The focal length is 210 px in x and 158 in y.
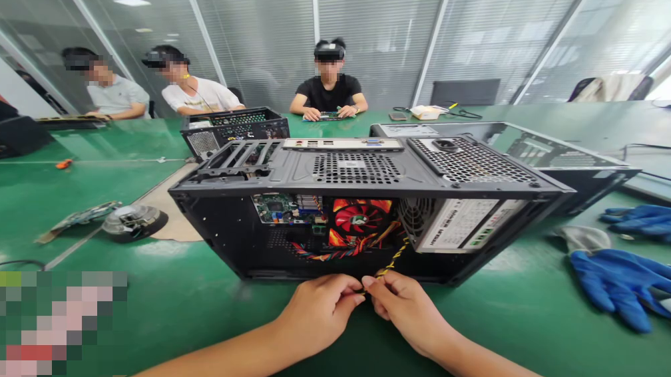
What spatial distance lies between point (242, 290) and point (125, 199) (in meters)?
0.567

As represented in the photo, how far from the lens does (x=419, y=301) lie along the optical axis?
0.276 meters

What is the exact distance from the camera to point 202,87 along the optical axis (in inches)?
56.64

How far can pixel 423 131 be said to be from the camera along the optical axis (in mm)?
637

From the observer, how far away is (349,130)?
122.5 cm

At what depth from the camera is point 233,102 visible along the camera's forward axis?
1504 millimetres

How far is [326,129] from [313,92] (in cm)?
49.1

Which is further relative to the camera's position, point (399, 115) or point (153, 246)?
point (399, 115)

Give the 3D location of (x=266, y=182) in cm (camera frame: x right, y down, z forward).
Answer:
(-6.5, -0.7, 18.9)

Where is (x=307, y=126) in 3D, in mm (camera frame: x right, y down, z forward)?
(-163, -474, 1171)

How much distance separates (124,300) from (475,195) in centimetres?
55.4

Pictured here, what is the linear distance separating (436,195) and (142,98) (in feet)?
7.986

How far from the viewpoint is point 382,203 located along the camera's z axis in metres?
0.329

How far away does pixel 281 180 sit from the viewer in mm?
195

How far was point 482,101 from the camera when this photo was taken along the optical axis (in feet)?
5.430

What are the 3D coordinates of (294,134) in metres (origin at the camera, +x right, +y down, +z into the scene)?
(-0.212, -0.368, 1.033)

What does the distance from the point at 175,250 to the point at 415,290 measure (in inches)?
17.47

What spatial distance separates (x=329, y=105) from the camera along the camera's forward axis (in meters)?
1.481

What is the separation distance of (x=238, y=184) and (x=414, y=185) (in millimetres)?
162
